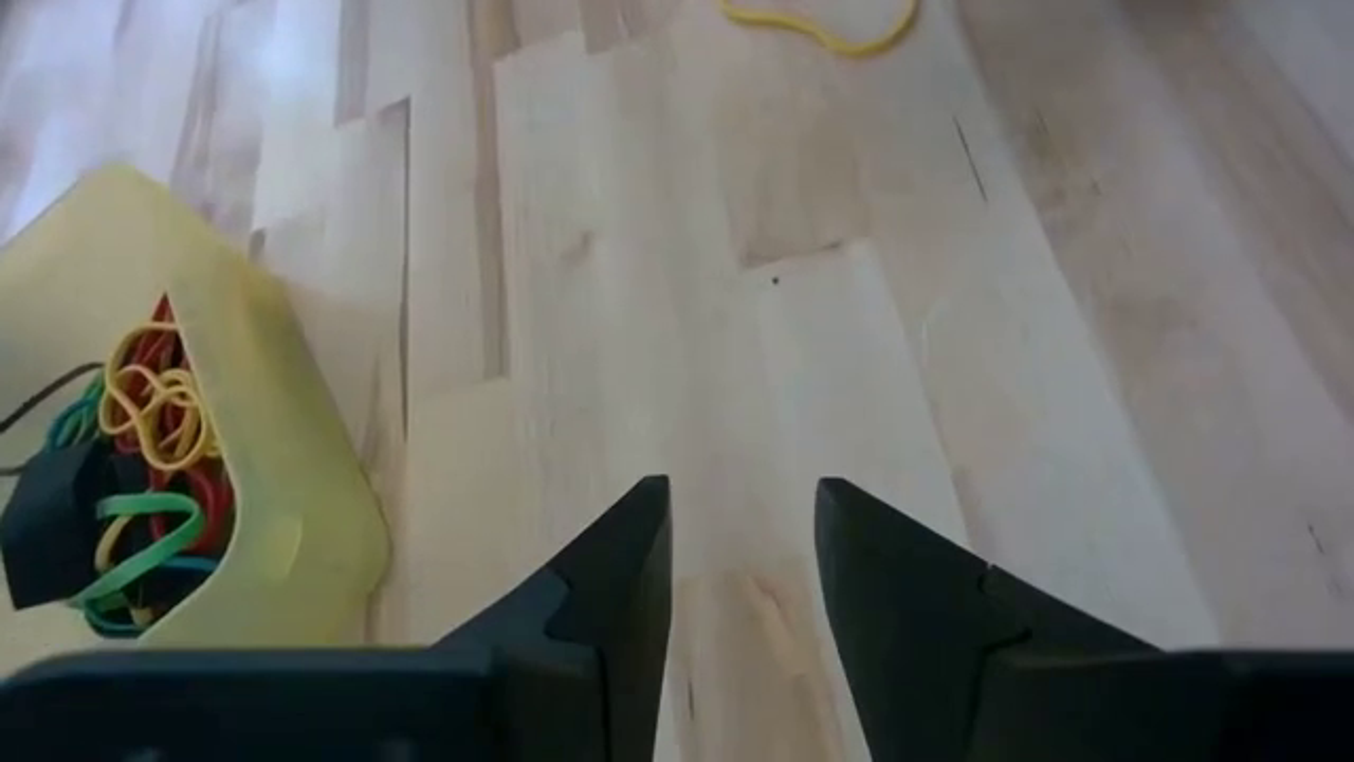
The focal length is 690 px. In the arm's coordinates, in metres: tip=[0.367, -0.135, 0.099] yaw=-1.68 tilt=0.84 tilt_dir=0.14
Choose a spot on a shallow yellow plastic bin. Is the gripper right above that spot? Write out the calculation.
Shallow yellow plastic bin: pixel (119, 244)
Where the gripper would land: (807, 596)
Error right in the image ≈ -0.251 m
Error up in the image ≈ 0.137 m
Image right, in the arm's axes = (cos(yaw), sin(yaw)) = (cos(-1.68), sin(-1.68)) = (-0.109, -0.994)
Image up, in the arm's axes = (-sin(yaw), cos(yaw)) = (0.994, -0.109)
Move = error right * image right + error up * image up = -0.251 * (-0.109, -0.994) + 0.137 * (0.994, -0.109) = (0.164, 0.235) m
New position = tip + move = (0.367, -0.135) + (0.164, 0.235) = (0.531, 0.100) m
Distance to move = sqrt(0.164^2 + 0.235^2) = 0.287 m
Lined up (within 0.02 m)? 0.287 >= 0.02, so no
